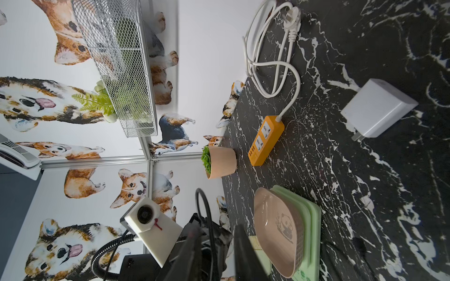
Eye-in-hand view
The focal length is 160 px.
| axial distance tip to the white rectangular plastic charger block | 13 cm |
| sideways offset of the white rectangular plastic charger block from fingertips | 19 cm to the right |
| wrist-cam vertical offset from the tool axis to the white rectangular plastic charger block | 4 cm up |
